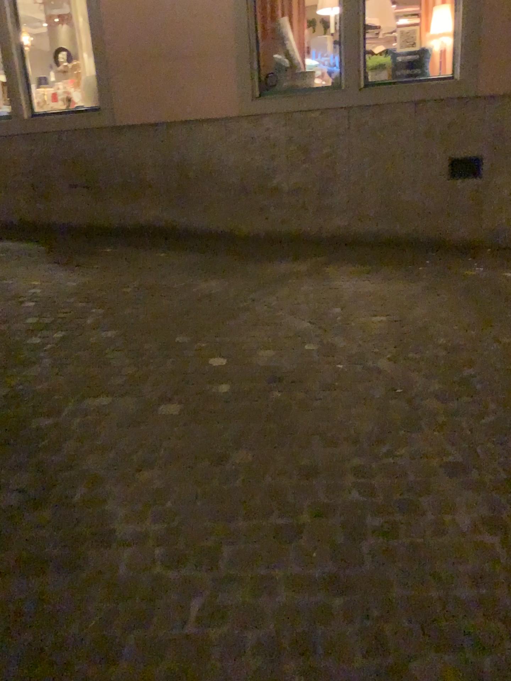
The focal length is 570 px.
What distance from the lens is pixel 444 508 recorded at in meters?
1.93

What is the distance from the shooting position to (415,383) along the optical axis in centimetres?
283

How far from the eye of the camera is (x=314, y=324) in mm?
3631

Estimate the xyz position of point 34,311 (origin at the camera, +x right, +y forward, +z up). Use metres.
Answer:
(-1.49, 3.83, 0.15)

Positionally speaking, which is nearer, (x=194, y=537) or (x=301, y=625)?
(x=301, y=625)

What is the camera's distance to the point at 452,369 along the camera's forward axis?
116 inches

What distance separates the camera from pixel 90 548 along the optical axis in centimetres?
179

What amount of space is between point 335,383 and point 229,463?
0.86 m

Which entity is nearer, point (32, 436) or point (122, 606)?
point (122, 606)

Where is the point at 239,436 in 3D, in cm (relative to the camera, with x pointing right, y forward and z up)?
(-6, 238, -44)

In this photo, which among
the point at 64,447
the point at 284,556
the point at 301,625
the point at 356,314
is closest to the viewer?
the point at 301,625

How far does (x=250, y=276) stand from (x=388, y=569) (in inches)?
127

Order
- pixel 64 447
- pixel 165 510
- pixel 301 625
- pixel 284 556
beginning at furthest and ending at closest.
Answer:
pixel 64 447
pixel 165 510
pixel 284 556
pixel 301 625

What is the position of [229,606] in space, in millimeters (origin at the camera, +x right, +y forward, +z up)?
(-71, 1573, -762)

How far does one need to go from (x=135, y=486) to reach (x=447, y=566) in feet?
3.58

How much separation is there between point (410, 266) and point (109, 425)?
3208 millimetres

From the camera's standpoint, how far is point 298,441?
2338mm

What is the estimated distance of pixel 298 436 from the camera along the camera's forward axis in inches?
93.6

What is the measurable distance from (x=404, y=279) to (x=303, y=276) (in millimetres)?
804

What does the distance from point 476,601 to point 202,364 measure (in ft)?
6.03

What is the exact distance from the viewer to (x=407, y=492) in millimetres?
2021

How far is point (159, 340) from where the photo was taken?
11.1 feet
